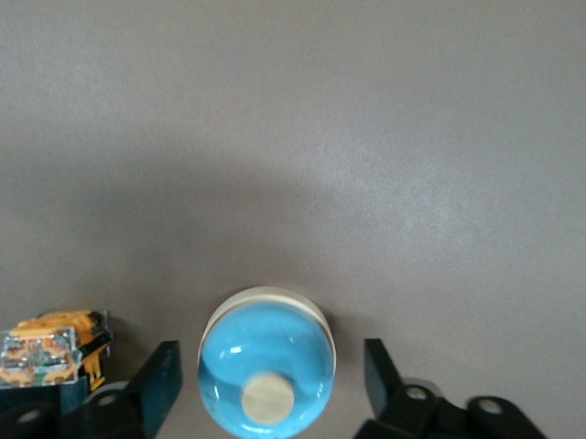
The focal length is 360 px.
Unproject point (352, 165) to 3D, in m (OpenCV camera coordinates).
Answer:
(0.027, -0.026, 0.167)

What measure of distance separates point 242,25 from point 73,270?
0.140m

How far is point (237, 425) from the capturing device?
5.53 inches

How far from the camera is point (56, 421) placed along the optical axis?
103mm

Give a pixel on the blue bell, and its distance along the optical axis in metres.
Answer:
(266, 370), 0.137 metres

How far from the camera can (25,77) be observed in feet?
0.526

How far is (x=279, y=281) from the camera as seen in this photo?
0.171 metres

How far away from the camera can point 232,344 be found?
140 millimetres

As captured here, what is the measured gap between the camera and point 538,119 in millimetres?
167

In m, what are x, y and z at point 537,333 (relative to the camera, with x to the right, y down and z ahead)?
(0.121, 0.056, 0.176)

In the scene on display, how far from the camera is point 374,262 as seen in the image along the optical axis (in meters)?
0.171

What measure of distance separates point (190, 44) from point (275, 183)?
0.243 ft

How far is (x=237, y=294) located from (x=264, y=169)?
6.1cm

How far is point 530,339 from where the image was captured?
0.176 m

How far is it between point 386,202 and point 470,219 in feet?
0.137
